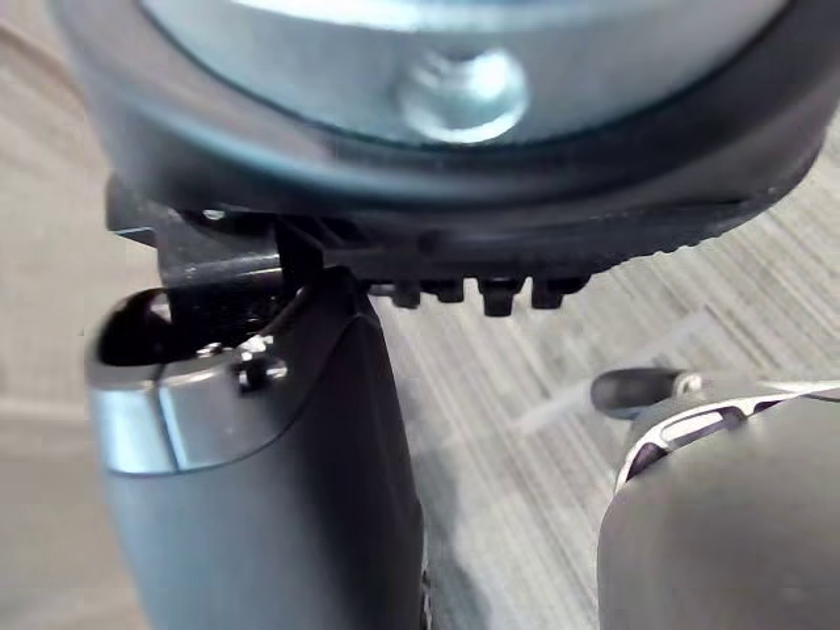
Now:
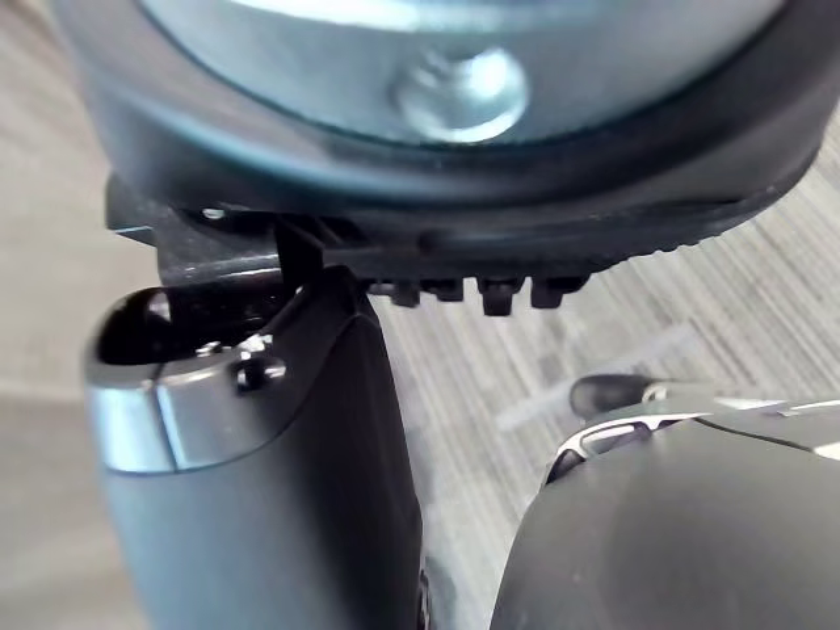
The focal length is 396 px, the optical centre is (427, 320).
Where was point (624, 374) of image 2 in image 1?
[644, 368]
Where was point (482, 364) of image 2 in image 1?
[498, 368]
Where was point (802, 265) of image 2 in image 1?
[813, 244]
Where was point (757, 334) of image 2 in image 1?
[776, 316]
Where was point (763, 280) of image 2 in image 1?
[775, 262]
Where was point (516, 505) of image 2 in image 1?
[545, 510]
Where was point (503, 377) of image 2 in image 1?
[521, 379]
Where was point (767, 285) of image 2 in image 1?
[780, 267]
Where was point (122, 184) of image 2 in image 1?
on the gripper
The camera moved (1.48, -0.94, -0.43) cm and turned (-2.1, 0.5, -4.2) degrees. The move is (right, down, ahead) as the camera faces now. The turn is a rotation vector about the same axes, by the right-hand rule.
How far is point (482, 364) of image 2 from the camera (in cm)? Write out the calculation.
Match in image 1: (498, 368)
Lens distortion: small
Without the rotation = (498, 368) rotated by (2.1, -0.5, 4.2) degrees = (491, 358)
Disparity in x = 491 − 482 = 9 px, too small to triangulate
Depth ≈ 63.1 cm
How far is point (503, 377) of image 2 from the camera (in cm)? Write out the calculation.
Match in image 1: (521, 379)
Lens distortion: small
Without the rotation = (521, 379) rotated by (2.1, -0.5, 4.2) degrees = (513, 371)
Disparity in x = 513 − 503 = 10 px
Pixels from centre = 513 − 427 = 86 px
Depth = (focal length × move right − pixels from centre × move ahead) ÷ disparity = (396 × 1.48 − 86 × (-0.43)) ÷ 10 = (586.08 − (-36.98)) ÷ 10 = 623.06 ÷ 10 = 62.3 cm
